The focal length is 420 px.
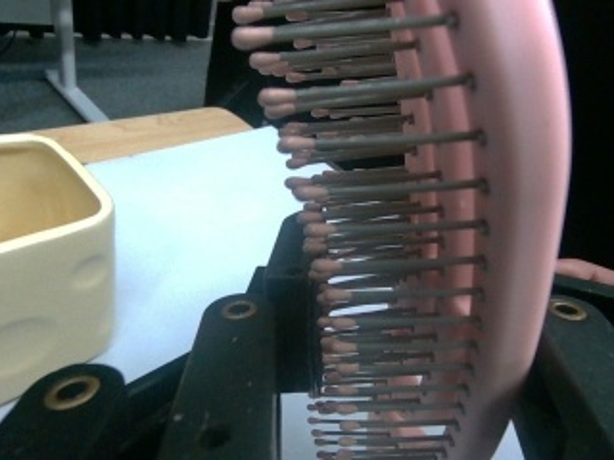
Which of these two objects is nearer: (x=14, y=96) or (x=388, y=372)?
(x=388, y=372)

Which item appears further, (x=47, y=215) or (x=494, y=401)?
(x=47, y=215)

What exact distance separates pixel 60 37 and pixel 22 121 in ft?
1.065

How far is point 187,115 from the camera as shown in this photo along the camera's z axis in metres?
0.565

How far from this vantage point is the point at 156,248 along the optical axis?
1.134 ft

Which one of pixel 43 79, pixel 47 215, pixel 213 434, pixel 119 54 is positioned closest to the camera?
pixel 213 434

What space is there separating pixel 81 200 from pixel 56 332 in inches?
2.70

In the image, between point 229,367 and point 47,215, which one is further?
point 47,215

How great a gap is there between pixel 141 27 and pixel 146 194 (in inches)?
82.49

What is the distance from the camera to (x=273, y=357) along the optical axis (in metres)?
0.064

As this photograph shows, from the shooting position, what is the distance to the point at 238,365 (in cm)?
6.2

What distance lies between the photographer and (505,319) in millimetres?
62

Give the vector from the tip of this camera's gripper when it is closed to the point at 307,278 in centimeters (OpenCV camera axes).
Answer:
(-1.9, 0.3, -3.1)

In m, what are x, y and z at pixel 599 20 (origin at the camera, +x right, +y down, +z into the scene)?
(0.562, -0.404, 0.751)

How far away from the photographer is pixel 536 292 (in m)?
0.059

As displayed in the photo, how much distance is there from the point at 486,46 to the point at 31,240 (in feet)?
0.621

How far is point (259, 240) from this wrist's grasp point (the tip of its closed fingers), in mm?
283

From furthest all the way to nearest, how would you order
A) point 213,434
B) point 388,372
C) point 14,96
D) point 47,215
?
1. point 14,96
2. point 47,215
3. point 388,372
4. point 213,434

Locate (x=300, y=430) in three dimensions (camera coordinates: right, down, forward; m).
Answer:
(-0.004, 0.126, 0.261)

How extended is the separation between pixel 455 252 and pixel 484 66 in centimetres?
2.9

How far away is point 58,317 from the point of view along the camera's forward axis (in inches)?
8.34

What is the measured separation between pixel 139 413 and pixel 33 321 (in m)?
0.169

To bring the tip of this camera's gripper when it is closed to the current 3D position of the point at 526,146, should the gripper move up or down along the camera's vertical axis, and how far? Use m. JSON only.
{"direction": "up", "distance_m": 0.017}

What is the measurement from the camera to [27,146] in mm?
230

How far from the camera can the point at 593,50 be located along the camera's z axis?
2.526 feet

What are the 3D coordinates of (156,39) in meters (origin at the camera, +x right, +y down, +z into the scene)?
(-0.785, -1.005, 2.238)

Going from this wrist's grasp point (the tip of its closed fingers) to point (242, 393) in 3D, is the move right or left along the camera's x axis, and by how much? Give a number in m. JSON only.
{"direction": "left", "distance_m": 0.028}
